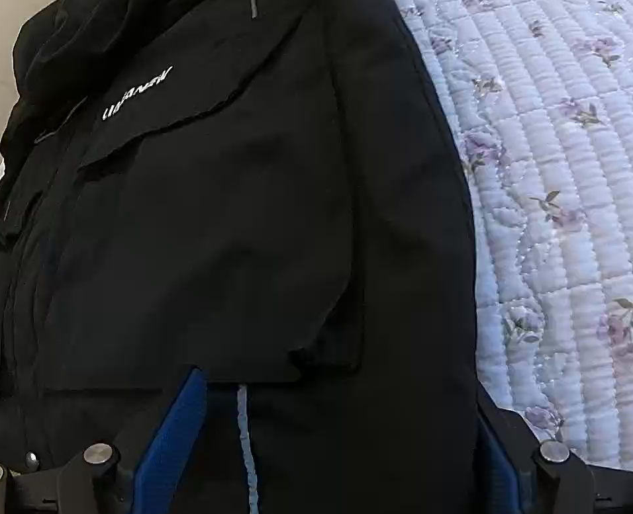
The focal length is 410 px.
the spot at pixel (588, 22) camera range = 0.138 m
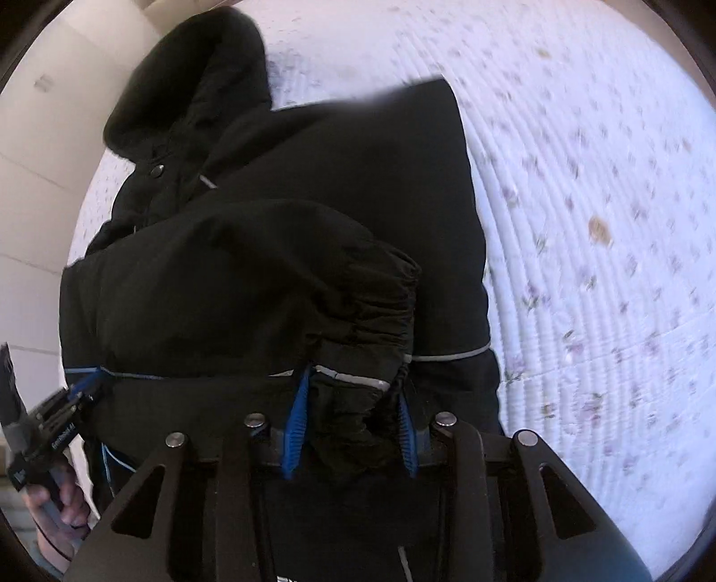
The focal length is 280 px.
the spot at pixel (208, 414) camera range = 0.115 m
